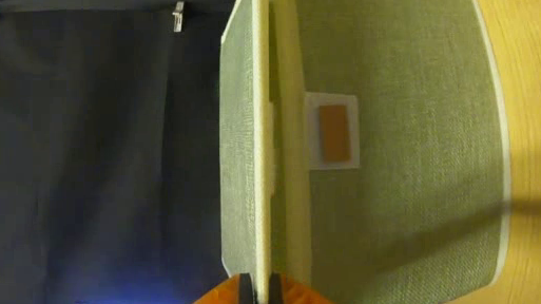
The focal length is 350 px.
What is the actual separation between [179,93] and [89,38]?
0.376m

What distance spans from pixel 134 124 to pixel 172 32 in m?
0.362

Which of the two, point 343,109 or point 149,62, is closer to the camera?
point 343,109

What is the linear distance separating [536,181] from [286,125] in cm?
19.5

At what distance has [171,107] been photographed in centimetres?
100.9

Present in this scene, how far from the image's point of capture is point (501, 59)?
0.220m

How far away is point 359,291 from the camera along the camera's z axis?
0.176 meters

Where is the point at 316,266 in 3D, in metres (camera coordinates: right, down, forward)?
(0.024, 0.068, 0.168)

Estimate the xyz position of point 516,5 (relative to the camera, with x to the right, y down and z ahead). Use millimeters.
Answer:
(189, -124, 192)

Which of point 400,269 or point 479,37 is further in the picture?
point 479,37

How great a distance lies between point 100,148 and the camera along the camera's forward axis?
945 mm

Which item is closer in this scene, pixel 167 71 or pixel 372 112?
pixel 372 112

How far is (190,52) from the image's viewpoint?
1033 mm

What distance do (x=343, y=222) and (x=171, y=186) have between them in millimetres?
883

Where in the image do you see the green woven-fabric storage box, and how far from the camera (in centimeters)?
[399, 166], 18.6 centimeters

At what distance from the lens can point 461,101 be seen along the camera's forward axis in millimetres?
206

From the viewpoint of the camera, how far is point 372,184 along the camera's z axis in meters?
0.180

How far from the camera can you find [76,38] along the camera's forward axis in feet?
3.068
